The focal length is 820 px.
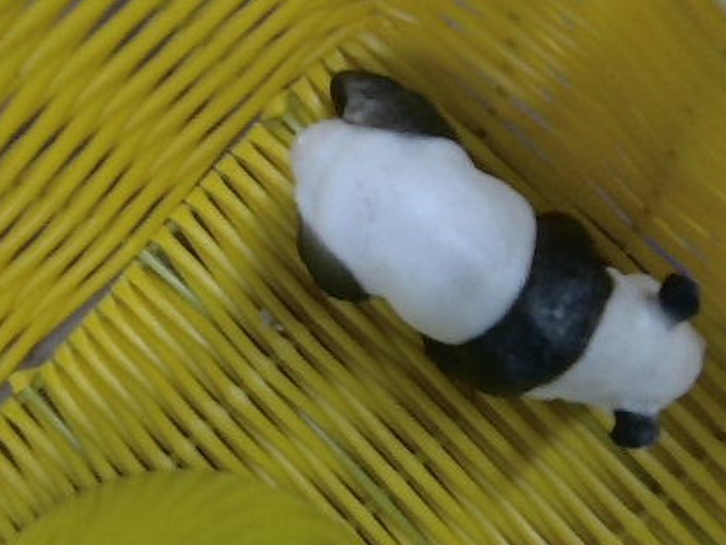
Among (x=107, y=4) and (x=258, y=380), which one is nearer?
(x=107, y=4)

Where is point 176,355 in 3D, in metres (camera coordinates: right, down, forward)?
(-0.041, 0.018, 0.177)

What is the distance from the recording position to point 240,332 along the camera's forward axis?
176 mm

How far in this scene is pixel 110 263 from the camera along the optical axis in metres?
0.17

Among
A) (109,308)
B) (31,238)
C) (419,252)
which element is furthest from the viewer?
(109,308)

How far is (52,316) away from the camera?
0.17 m

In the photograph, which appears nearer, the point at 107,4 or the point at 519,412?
the point at 107,4

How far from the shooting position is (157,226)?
0.17m

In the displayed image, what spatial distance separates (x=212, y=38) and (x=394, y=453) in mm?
93

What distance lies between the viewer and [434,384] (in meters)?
0.17

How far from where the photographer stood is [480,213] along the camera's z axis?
13.2cm

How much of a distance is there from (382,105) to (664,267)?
0.07m

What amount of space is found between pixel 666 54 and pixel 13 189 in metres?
0.11

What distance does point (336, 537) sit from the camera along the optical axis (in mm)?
170

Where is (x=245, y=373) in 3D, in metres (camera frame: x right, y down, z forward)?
(-0.025, 0.022, 0.176)

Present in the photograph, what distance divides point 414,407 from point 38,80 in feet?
0.32

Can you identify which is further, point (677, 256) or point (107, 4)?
point (677, 256)

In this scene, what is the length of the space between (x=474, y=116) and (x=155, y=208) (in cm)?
7.0

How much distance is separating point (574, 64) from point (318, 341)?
0.07 metres

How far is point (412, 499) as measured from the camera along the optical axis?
0.18 m

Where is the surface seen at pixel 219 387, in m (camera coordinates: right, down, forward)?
(-0.031, 0.025, 0.176)

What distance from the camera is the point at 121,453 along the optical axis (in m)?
0.18

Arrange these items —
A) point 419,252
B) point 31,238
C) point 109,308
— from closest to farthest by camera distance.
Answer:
point 419,252
point 31,238
point 109,308
